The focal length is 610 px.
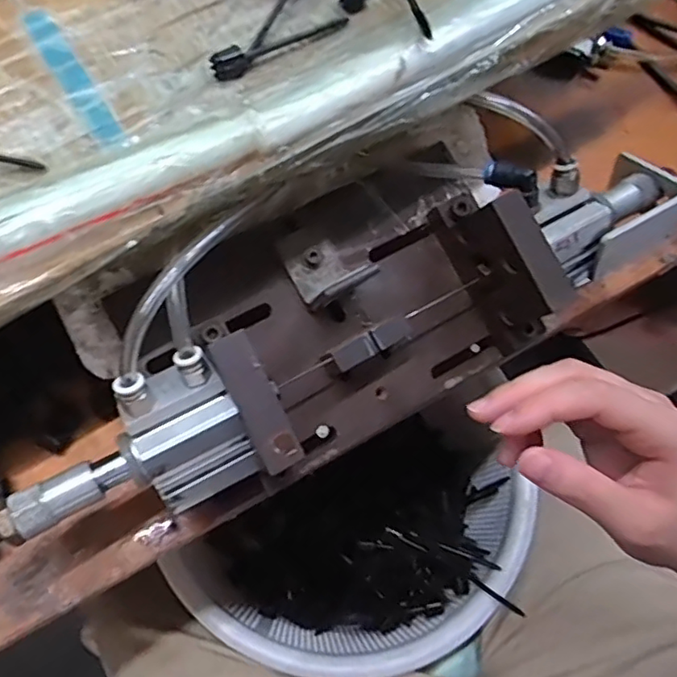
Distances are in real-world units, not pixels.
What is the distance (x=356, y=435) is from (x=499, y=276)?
0.128m

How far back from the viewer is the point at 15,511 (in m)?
0.287

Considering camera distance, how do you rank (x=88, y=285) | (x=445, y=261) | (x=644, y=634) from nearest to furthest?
(x=88, y=285) < (x=445, y=261) < (x=644, y=634)

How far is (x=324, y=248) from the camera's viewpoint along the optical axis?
38.0cm

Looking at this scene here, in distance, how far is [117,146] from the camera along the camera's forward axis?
0.294 meters

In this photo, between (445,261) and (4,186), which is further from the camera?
(445,261)

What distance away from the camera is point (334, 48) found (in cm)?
33.1

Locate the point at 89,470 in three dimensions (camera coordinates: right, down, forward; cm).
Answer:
(-12.6, 6.6, 30.2)

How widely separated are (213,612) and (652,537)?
36.4 centimetres

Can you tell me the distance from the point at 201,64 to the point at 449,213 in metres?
0.174

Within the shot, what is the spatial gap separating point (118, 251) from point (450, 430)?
474 millimetres

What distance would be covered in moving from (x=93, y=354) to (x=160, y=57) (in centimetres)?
17.8

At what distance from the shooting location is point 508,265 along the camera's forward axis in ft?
1.173

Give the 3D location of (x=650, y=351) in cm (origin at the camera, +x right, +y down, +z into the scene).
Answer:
(52.0, 2.0, 106.5)

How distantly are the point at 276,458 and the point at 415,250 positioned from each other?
179mm

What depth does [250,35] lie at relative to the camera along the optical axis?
0.339 metres

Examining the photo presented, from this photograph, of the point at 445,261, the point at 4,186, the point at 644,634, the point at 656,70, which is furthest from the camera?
the point at 656,70

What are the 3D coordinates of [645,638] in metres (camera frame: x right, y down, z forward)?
(0.231, 0.227, 0.491)

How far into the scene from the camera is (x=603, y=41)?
53.3cm

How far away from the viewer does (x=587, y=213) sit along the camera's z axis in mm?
364

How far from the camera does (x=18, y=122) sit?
29.7cm

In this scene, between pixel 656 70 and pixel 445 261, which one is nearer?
pixel 445 261

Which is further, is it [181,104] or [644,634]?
[644,634]
